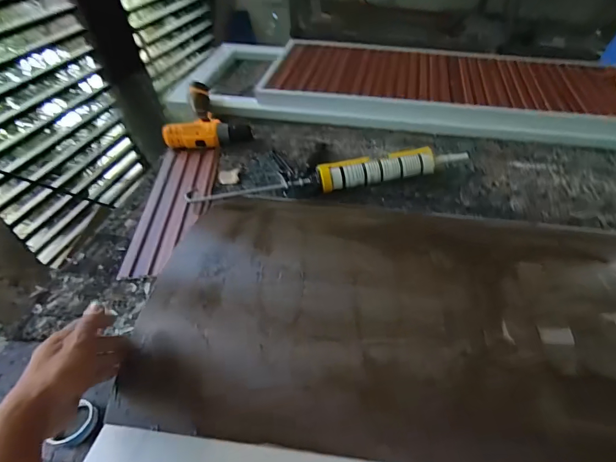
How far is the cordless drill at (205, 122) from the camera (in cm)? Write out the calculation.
Edges: (161, 129), (251, 129)
Actual size: about 21.8 cm
Apparent size = 251 - 161 = 90 px
Focal length: about 360 px
Distance = focal length * actual size / apparent size = 360 * 21.8 / 90 = 87.2 cm
